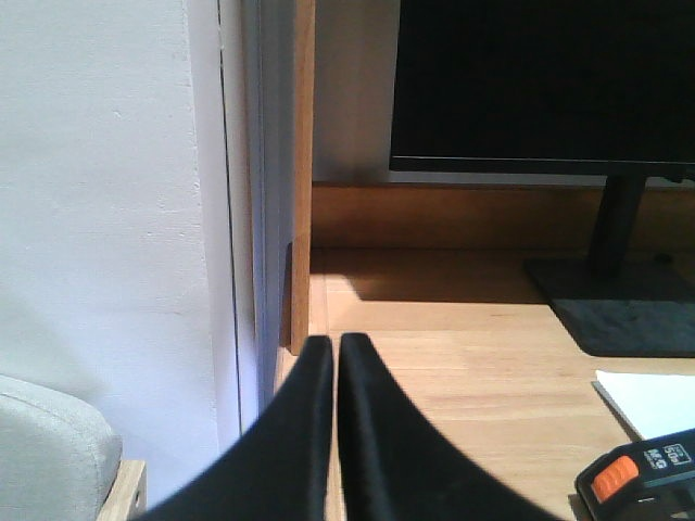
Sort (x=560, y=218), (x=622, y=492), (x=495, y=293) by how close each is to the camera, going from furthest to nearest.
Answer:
1. (x=560, y=218)
2. (x=495, y=293)
3. (x=622, y=492)

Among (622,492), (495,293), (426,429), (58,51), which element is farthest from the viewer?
(495,293)

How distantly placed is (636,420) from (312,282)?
13.28 inches

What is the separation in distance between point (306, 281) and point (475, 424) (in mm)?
176

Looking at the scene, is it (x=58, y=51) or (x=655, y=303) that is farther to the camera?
(x=655, y=303)

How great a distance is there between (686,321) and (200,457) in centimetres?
49.5

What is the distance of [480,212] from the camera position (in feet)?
2.192

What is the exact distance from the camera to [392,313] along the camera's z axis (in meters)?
0.554

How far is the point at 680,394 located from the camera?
1.411 ft

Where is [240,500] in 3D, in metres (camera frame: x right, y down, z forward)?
(-0.010, 0.029, 0.061)

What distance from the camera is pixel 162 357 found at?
1.575ft

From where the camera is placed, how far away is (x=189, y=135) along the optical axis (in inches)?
15.56

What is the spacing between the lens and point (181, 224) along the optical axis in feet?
1.397

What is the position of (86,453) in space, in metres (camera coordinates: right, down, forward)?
(-0.192, 0.168, 0.425)

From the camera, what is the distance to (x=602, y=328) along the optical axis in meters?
0.519

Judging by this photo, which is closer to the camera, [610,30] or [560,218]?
[610,30]

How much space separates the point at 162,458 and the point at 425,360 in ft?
0.901

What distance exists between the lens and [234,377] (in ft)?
1.845

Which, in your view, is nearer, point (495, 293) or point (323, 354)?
point (323, 354)

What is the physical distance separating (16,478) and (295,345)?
23.9 centimetres

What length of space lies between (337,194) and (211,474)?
597 millimetres

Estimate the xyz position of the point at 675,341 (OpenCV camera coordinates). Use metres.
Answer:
(0.317, 0.095, 0.500)

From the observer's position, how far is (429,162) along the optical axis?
0.468 metres
